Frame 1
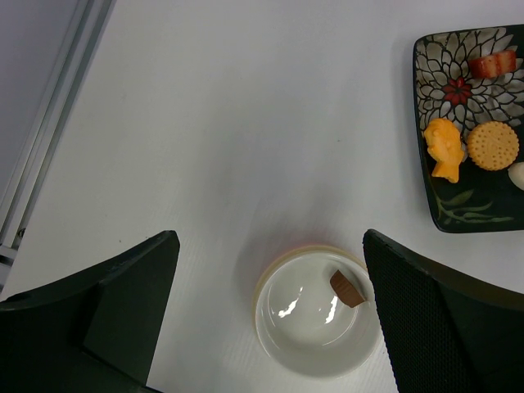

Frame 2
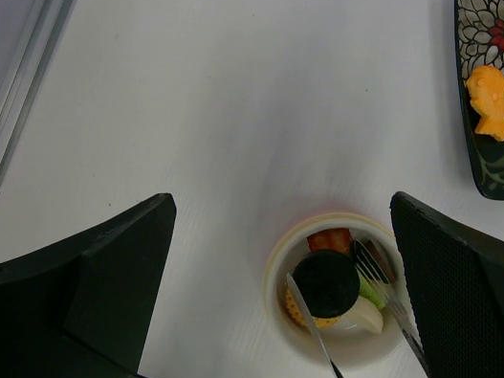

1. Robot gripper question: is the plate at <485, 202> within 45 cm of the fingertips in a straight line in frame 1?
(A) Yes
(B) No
(A)
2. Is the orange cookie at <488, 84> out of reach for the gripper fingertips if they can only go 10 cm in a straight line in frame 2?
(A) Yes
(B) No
(A)
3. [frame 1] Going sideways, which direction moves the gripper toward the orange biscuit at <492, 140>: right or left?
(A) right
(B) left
(A)
